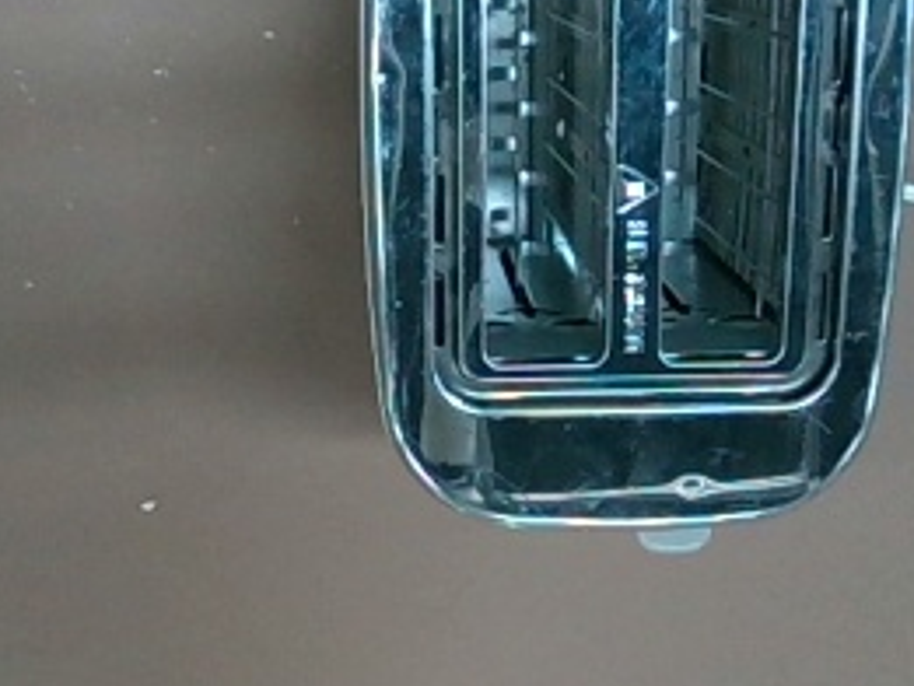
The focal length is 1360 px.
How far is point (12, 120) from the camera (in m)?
0.576
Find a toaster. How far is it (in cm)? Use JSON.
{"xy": [642, 239], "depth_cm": 39.8}
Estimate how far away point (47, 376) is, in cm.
60.1
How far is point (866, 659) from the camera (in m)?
0.620
